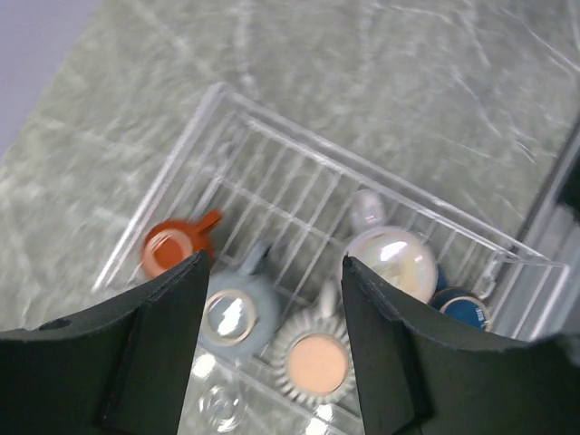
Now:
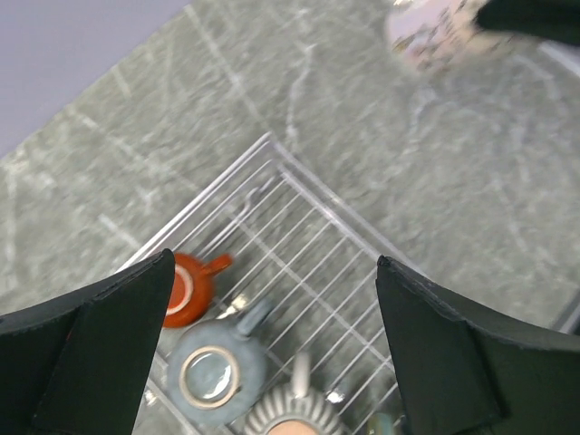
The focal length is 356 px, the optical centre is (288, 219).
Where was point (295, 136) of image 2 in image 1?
[253, 83]
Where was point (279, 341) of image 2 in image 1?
[285, 275]
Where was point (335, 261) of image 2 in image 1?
[319, 191]
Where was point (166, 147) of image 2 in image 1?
[134, 127]
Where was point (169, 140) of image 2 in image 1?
[134, 120]
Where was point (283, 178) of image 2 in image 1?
[250, 127]
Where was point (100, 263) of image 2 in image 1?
[106, 250]
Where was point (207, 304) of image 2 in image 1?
[211, 258]
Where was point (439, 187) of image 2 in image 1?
[402, 94]
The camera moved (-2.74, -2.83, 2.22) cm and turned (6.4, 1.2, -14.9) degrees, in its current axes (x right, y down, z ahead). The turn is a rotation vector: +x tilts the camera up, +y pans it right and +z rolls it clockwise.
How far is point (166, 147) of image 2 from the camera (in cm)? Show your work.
Match in image 1: (134, 127)
Lens distortion: small
Corrected for the turn = (134, 127) rotated by (-6.4, -1.2, 14.9) degrees = (153, 131)
Parallax in y = 131 - 147 = -16 px
Pixels from centre = 131 - 219 = -88 px
Depth = (focal length · move down - pixels from centre · move ahead) / parallax = (356 · (-2.83) - (-88) · 2.22) / (-16) = (-1007.48 - (-195.36)) / (-16) = -812.12 / (-16) = 50.8 cm
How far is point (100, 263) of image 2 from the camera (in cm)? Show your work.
Match in image 1: (106, 250)
Lens distortion: small
Corrected for the turn = (106, 250) rotated by (-6.4, -1.2, 14.9) degrees = (88, 241)
Parallax in y = 241 - 263 = -22 px
Pixels from centre = 241 - 219 = 22 px
Depth = (focal length · move down - pixels from centre · move ahead) / parallax = (356 · (-2.83) - 22 · 2.22) / (-22) = (-1007.48 - 48.84) / (-22) = -1056.32 / (-22) = 48.0 cm
